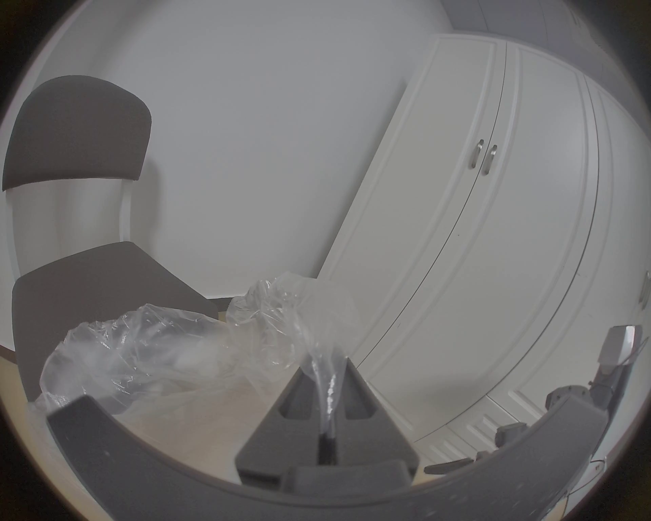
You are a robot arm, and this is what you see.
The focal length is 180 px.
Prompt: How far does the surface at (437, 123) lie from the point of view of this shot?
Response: 0.456m

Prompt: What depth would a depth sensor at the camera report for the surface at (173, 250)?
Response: 0.525m

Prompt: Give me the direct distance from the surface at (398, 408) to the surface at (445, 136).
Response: 1.006m

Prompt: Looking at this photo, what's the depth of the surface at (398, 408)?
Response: 0.517m

